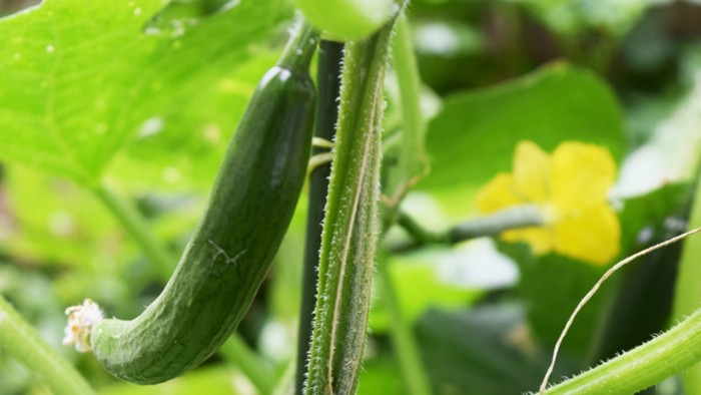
how far away is the hairy green stem at (165, 272) from the camera in this shot
Reply in plain English.
0.446 m from the camera.
How far is the plant stem at (469, 227) located from the yellow flower at (561, 200)? Reply in plain English.
The distance is about 0.046 m.
What distance is there between the flower petal at (580, 175) and the hairy green stem at (165, 272)? Reply in plain English.
About 0.183 m, straight-line.
